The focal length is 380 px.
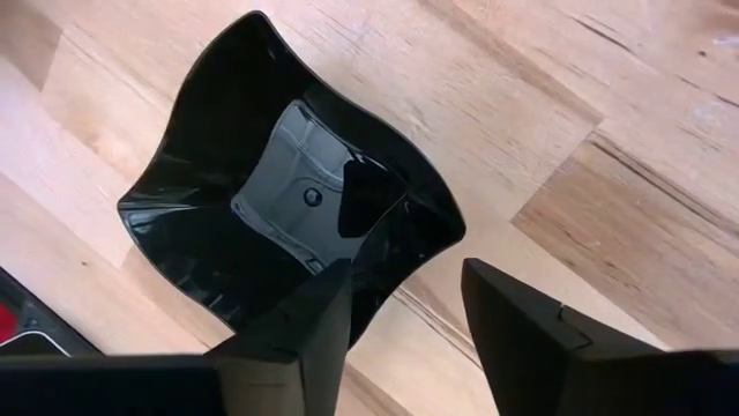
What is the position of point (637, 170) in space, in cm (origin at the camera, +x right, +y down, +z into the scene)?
(8.0, -1.1, 11.4)

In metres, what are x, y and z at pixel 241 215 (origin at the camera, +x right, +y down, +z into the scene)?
(-0.051, 0.003, 0.143)

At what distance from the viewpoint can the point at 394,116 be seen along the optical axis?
12.9cm

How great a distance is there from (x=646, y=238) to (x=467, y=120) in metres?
0.068

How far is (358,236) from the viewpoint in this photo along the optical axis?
0.138 m

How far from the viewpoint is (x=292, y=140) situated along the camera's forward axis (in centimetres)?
13.2

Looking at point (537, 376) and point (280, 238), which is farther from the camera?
point (280, 238)

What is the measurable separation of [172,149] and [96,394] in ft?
0.303

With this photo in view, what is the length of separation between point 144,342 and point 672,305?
226mm

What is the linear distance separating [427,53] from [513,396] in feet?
0.330

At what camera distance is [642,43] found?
0.106 metres

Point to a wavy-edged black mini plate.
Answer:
(289,198)

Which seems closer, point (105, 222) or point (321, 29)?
point (321, 29)

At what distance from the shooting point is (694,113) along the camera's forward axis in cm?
10.7

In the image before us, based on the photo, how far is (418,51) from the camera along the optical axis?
122mm

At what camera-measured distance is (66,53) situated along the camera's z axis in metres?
0.159

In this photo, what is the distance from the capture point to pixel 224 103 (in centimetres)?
11.0

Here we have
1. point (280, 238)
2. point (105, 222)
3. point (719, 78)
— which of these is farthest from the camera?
point (105, 222)
